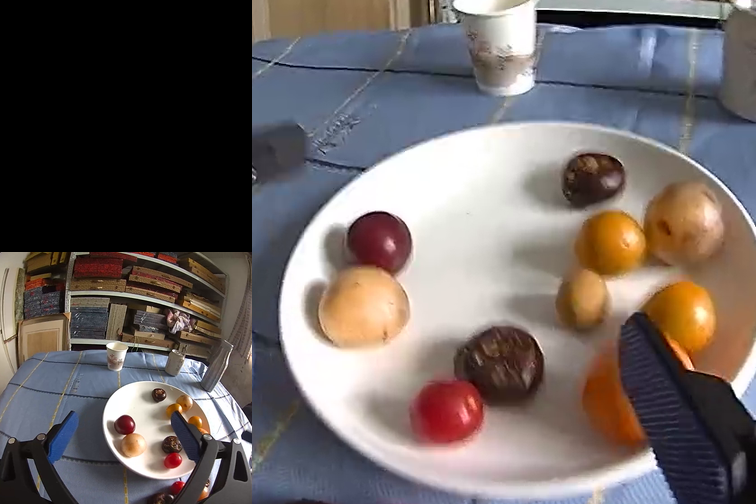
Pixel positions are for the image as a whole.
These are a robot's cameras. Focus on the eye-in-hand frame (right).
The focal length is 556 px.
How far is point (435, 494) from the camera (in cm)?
21.7
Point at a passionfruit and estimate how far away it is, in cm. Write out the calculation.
Pixel: (594, 179)
Edge pixels: (561, 180), (626, 180)
Span in pixels = 626 − 561 = 65 px
Real span ≈ 4.0 cm
Distance from the camera = focal length × real span / span in pixels = 556 × 4.0 / 65 = 34.2 cm
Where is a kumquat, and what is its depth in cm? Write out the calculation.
Pixel: (610, 242)
Edge pixels: (598, 213), (623, 274)
Span in pixels = √((623 − 598)² + (274 − 213)²) = 66 px
Real span ≈ 3.5 cm
Distance from the camera = focal length × real span / span in pixels = 556 × 3.5 / 66 = 29.5 cm
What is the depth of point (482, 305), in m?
0.296
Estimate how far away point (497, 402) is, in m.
0.232
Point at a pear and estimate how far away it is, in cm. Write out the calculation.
Pixel: (363, 305)
Edge pixels: (317, 307), (410, 307)
Span in pixels = 410 − 317 = 93 px
Real span ≈ 4.8 cm
Distance from the camera = focal length × real span / span in pixels = 556 × 4.8 / 93 = 28.7 cm
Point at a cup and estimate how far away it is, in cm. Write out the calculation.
Pixel: (500, 39)
Edge pixels: (465, 42), (537, 42)
Span in pixels = 537 − 465 = 72 px
Real span ≈ 6.3 cm
Distance from the camera = focal length × real span / span in pixels = 556 × 6.3 / 72 = 48.6 cm
